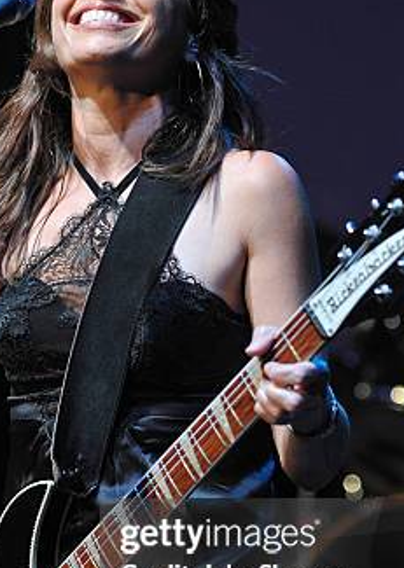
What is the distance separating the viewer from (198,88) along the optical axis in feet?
15.5

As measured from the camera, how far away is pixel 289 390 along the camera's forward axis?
3.73 m

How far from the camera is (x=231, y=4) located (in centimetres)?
474

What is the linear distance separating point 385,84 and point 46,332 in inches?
104

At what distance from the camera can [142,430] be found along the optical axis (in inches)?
170

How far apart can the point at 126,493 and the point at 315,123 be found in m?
3.30

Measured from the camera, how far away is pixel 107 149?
15.4 feet

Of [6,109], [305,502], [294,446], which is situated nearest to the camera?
[294,446]

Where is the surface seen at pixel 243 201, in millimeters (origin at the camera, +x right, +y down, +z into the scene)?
(57, -111, 4303)

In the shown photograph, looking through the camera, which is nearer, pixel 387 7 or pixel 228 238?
pixel 228 238

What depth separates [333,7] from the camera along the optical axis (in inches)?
278

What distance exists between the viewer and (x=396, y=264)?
12.6 ft

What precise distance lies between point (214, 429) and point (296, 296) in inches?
8.8

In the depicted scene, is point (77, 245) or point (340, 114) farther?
point (340, 114)

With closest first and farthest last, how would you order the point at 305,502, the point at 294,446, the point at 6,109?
the point at 294,446, the point at 6,109, the point at 305,502

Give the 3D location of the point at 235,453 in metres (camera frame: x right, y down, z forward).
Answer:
(0.04, 0.23, 4.29)

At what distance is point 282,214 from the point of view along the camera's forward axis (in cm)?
427

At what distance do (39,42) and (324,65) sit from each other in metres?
2.30

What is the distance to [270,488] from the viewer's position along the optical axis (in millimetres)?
4359

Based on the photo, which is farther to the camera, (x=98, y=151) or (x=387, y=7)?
(x=387, y=7)

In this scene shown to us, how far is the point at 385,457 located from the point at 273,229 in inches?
191

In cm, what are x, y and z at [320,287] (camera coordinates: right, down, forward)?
(15, 0, 392)

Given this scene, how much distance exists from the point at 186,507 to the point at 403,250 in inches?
22.7
